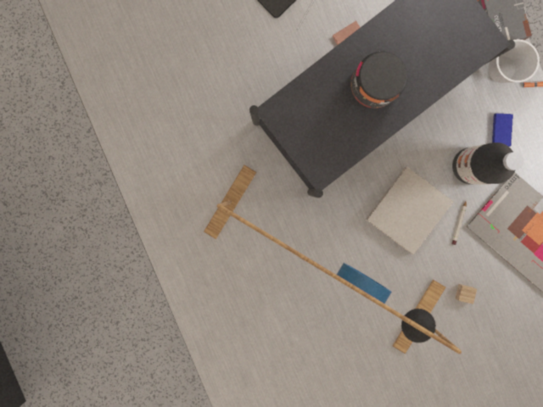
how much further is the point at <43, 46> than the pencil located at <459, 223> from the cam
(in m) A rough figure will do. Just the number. 0.8
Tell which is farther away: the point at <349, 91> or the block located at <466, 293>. block located at <466, 293>
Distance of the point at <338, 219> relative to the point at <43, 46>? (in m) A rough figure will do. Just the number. 1.3
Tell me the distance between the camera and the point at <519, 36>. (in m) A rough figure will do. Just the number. 1.6
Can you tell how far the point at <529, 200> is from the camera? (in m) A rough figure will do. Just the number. 1.6
